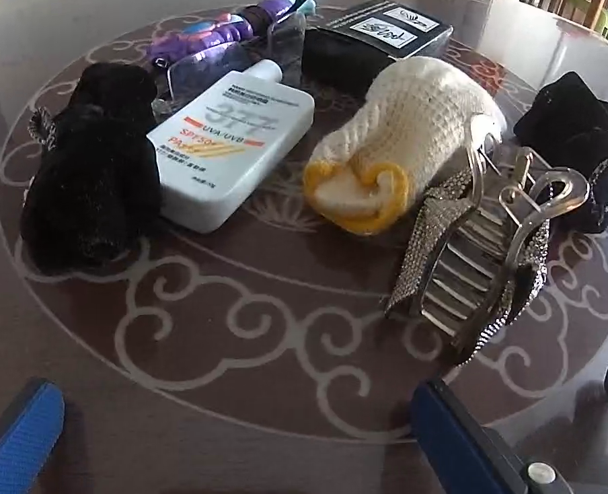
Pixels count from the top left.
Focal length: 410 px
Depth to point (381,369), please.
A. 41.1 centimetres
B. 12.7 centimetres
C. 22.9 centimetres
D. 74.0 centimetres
B
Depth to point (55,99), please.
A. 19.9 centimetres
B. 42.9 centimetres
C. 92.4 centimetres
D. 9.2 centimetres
A
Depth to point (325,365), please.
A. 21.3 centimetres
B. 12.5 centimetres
B
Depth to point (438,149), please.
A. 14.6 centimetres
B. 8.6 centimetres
A
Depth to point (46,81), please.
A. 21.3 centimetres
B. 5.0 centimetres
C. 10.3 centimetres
A
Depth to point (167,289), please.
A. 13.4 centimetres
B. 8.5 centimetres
A
